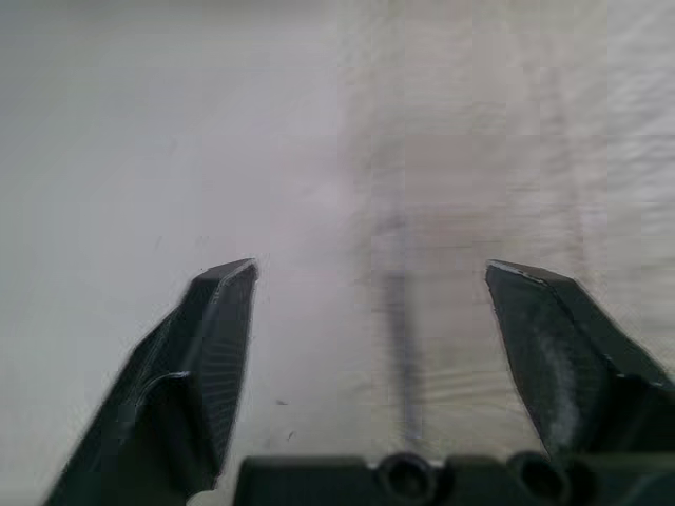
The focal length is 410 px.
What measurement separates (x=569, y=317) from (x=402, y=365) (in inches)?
3.64

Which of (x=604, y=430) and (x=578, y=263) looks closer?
(x=604, y=430)

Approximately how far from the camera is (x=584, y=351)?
0.07 meters

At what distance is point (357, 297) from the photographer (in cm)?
16.1

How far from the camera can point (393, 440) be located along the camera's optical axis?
0.478 feet

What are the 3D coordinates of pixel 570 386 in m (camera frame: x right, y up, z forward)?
(0.040, -0.023, 0.069)

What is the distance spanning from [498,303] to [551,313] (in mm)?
23

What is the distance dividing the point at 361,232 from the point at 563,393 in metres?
0.11

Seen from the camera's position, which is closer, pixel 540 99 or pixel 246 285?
pixel 246 285

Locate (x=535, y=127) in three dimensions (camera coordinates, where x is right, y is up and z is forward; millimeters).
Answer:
(87, 55, 179)

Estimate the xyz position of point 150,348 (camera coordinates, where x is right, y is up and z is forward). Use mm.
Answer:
(-30, -15, 66)

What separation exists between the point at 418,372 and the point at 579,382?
0.298 feet

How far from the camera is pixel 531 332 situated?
80mm

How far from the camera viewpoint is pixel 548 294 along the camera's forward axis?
7.4 cm

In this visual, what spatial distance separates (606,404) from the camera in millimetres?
63

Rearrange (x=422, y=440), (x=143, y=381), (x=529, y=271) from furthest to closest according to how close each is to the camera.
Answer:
(x=422, y=440)
(x=529, y=271)
(x=143, y=381)

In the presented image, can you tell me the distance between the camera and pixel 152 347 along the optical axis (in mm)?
66

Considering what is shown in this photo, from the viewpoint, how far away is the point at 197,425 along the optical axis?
0.07m

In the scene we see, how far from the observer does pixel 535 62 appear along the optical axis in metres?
0.18

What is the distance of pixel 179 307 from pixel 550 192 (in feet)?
0.52

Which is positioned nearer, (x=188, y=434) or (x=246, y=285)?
(x=188, y=434)

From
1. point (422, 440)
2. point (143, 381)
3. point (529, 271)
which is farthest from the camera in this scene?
point (422, 440)

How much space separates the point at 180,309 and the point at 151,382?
15 millimetres
